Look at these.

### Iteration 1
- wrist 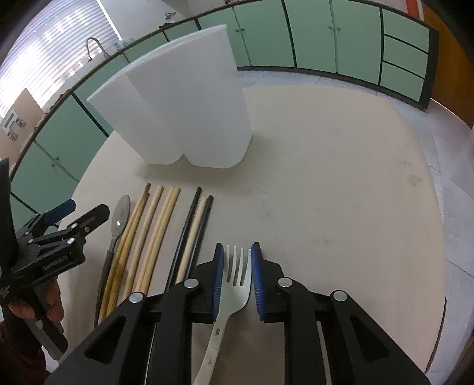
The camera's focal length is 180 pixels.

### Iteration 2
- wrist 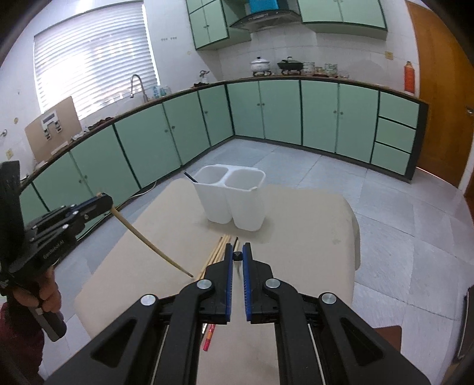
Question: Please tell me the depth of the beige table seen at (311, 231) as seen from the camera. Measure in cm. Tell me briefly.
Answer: I'd say 37.6 cm.

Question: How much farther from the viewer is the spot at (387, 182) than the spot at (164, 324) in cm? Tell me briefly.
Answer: 113.0 cm behind.

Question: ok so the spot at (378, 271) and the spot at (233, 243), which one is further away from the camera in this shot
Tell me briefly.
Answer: The farther one is the spot at (378, 271).

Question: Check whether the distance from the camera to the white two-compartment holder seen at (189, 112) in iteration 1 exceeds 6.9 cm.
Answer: Yes.

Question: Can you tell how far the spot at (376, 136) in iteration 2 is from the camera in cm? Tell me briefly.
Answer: About 114.9 cm from the camera.

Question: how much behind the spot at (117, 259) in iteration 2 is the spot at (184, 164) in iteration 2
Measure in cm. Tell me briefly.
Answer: 146.0 cm, approximately.

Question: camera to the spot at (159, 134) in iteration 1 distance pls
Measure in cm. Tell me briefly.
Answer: Approximately 16.3 cm.

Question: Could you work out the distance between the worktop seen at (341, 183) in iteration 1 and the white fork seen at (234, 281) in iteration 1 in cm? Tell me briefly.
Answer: About 11.3 cm.

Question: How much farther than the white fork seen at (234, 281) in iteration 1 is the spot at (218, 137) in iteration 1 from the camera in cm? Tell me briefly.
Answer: 2.6 cm behind.

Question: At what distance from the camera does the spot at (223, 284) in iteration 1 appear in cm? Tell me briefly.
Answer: Around 11.6 cm.

